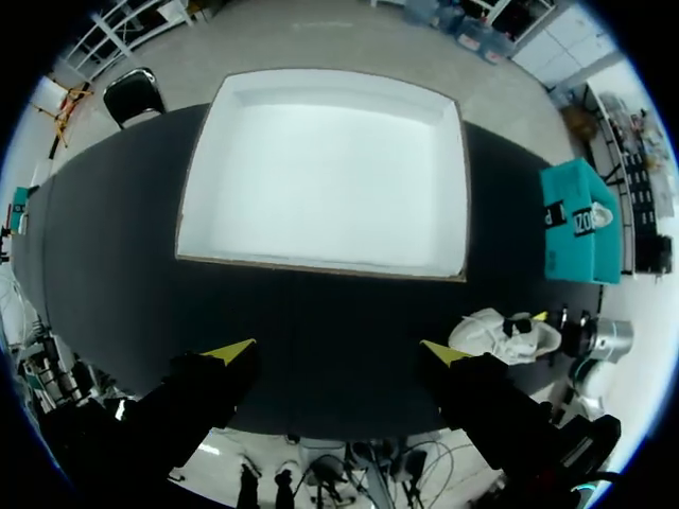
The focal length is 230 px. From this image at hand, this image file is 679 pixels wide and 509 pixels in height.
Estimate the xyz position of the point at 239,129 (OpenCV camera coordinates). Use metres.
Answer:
(-0.181, -0.235, 0.326)

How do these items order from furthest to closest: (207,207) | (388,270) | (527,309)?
(527,309) > (207,207) > (388,270)

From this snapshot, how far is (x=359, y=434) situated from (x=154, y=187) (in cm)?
65.3

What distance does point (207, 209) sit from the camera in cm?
29.4

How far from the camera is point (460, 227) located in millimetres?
275

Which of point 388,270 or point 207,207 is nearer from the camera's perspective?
point 388,270

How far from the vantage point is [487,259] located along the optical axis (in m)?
0.369

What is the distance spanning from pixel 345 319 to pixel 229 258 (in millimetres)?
201

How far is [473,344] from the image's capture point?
0.313 meters

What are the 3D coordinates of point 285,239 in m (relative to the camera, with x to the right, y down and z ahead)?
(-0.083, -0.032, 0.338)

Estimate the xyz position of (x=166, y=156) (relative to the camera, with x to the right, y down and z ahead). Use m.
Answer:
(-0.351, -0.210, 0.315)

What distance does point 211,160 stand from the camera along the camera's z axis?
0.276 meters

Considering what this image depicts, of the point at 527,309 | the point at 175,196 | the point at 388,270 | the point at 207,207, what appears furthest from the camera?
the point at 527,309

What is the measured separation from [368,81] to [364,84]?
1.1cm

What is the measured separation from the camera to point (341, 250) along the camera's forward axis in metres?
0.345

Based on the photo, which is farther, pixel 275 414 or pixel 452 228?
pixel 275 414

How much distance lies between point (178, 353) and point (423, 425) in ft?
1.763

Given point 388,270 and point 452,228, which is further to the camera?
point 452,228

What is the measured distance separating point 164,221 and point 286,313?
28.9 centimetres

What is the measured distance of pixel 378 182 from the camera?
34.8 centimetres

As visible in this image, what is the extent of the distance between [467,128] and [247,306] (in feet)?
1.811

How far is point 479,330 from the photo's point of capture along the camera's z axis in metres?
0.318

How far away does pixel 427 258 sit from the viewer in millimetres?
358
